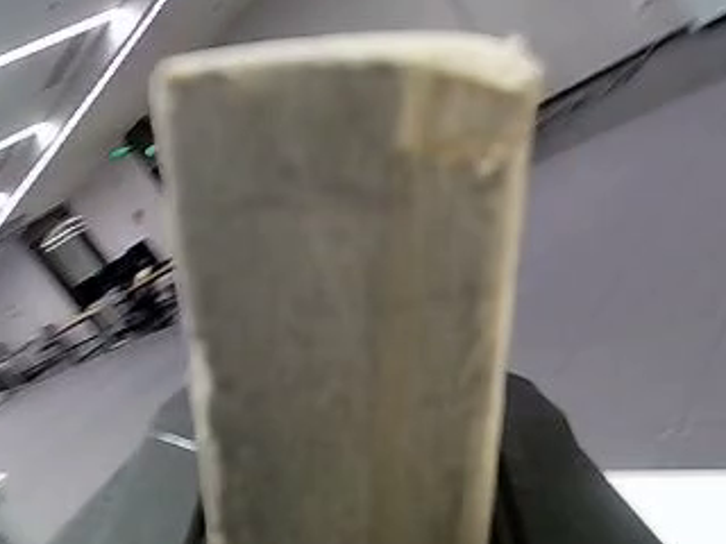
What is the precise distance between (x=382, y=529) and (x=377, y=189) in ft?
0.10

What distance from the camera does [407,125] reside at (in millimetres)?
62

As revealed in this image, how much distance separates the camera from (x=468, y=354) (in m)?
0.07

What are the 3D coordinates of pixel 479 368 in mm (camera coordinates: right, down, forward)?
(11, 9, 65)

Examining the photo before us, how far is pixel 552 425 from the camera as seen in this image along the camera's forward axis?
7.6 cm

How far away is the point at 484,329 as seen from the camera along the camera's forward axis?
6.6cm

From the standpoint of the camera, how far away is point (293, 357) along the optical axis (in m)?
0.06

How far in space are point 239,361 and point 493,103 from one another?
0.108ft

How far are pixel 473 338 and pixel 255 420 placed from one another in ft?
0.07

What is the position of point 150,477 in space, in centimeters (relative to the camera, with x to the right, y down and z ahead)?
(-2.1, 2.1, 6.8)

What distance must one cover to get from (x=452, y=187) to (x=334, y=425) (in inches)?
0.97

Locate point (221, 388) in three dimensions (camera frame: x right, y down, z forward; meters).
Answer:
(-0.013, 0.011, 0.065)

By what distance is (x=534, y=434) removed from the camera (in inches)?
2.90

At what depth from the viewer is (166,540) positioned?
0.06 metres

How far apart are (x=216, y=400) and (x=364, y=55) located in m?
0.03

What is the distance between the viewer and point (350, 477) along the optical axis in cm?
6.3

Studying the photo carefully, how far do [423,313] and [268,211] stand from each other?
17mm

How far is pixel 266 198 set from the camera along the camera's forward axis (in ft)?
0.21
